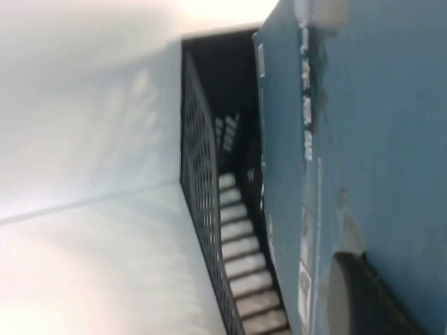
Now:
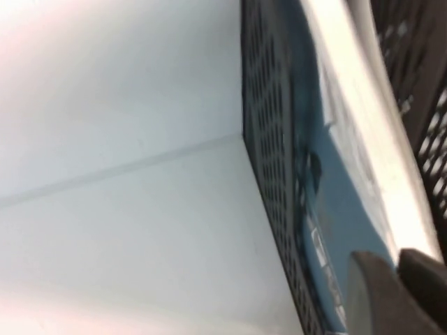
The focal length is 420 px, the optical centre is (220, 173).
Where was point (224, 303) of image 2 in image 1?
[153, 320]
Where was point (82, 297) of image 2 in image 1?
[22, 318]
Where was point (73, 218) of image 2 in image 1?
[15, 246]
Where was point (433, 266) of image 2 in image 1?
on the gripper
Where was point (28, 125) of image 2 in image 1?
out of view
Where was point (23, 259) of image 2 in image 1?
out of view
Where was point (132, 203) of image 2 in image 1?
[72, 233]
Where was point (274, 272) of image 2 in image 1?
[197, 292]
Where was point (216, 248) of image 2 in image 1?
[148, 272]
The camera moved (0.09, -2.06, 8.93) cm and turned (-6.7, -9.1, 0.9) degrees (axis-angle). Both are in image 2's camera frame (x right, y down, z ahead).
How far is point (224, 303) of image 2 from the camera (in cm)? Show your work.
In image 1: (153, 320)
Lens distortion: small
With the camera's turn undone = (153, 320) rotated by (6.7, 9.1, -0.9) degrees = (223, 266)
Shift in y = 266 - 303 = -37 px
Pixels from centre = 266 - 173 = 93 px
Depth = (focal length * move down - pixels from centre * move ahead) / shift = (420 * (-2.06) - 93 * 8.93) / (-37) = (-865.2 - 830.49) / (-37) = -1695.69 / (-37) = 45.8 cm
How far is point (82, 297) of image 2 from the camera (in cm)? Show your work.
In image 1: (22, 318)
Lens distortion: small
With the camera's turn undone = (22, 318) rotated by (6.7, 9.1, -0.9) degrees = (105, 261)
Shift in y = 261 - 297 = -36 px
Pixels from centre = 261 - 173 = 88 px
Depth = (focal length * move down - pixels from centre * move ahead) / shift = (420 * (-2.06) - 88 * 8.93) / (-36) = (-865.2 - 785.84) / (-36) = -1651.04 / (-36) = 45.9 cm
